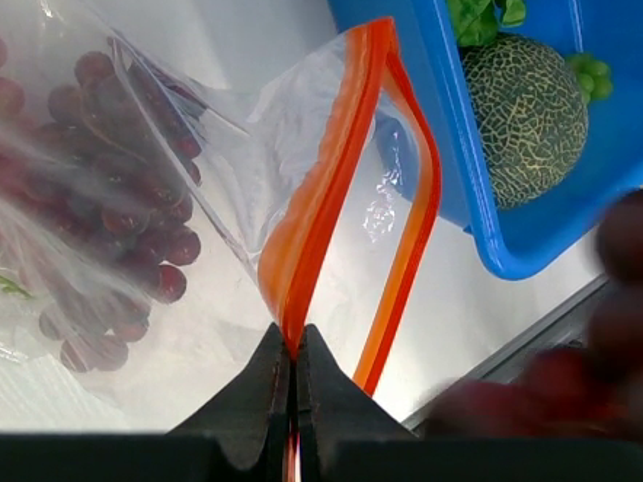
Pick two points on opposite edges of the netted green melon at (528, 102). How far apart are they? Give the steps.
True size ≈ 9.9 cm
Endpoints: (512, 35), (549, 188)
Size in pixels = √((549 − 512)² + (188 − 35)²) = 157 px
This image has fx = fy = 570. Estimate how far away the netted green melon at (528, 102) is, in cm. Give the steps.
Distance from the camera = focal length × true size / size in pixels = 570 × 9.9 / 157 = 35.9 cm
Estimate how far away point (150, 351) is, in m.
0.370
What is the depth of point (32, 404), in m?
0.344
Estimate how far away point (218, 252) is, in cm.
38.5
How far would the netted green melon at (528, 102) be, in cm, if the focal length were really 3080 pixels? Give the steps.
Distance from the camera = focal length × true size / size in pixels = 3080 × 9.9 / 157 = 194.2 cm
